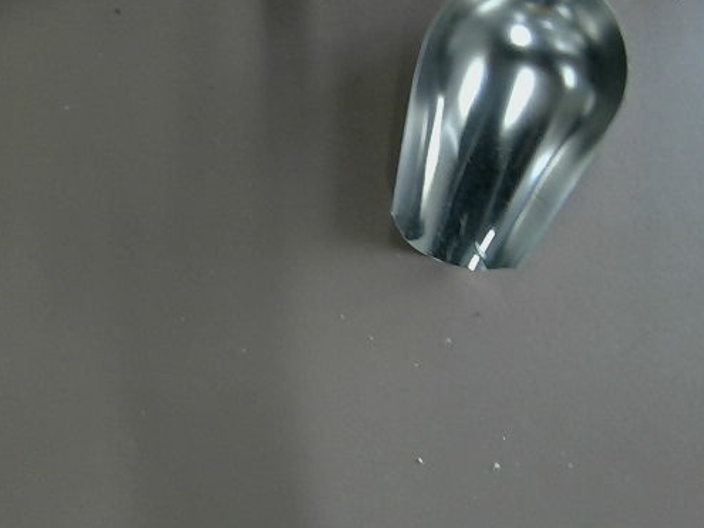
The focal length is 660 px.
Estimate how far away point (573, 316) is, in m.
0.346
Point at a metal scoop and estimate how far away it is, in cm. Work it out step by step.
Location: (519, 78)
Edge pixels: (445, 6), (619, 103)
Span in pixels = √((619 - 445)² + (103 - 6)²) = 199 px
Actual span ≈ 9.6 cm
Depth = focal length × actual span / span in pixels = 660 × 9.6 / 199 = 31.8 cm
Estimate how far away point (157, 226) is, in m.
0.347
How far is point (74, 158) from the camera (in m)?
0.348
